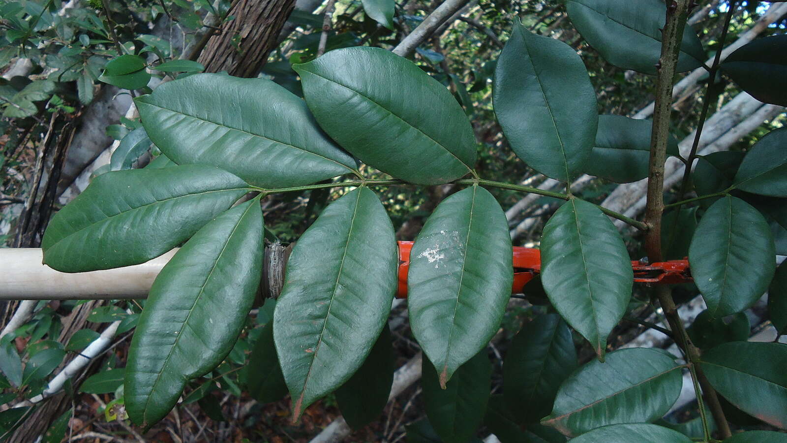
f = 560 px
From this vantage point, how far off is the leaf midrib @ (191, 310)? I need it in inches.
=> 9.8 in
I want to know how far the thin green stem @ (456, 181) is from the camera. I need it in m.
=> 0.298 m
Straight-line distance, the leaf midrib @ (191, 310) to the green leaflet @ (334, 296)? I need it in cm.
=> 6.4 cm
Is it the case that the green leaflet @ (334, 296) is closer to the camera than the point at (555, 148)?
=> yes
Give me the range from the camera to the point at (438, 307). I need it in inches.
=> 9.8 in
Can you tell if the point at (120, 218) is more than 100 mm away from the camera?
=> yes
